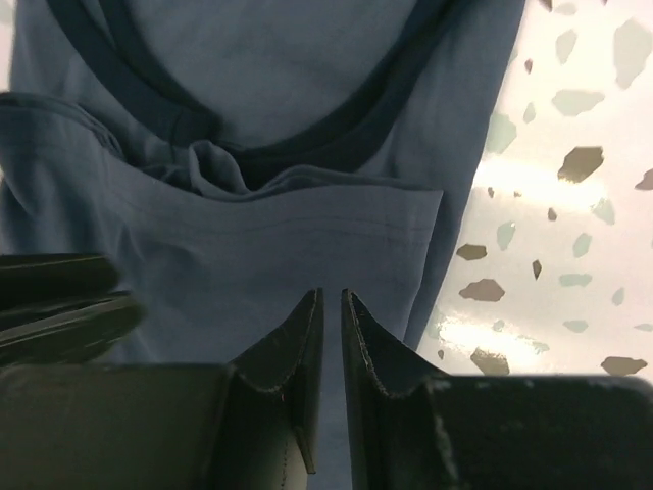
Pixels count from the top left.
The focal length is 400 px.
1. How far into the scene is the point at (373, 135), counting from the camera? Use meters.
0.183 meters
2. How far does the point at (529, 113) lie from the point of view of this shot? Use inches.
7.1 inches
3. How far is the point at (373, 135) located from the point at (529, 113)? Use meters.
0.071 meters
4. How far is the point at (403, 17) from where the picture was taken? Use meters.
0.180 meters
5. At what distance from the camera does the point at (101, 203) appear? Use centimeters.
20.9 centimeters
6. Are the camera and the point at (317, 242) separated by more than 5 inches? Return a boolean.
true
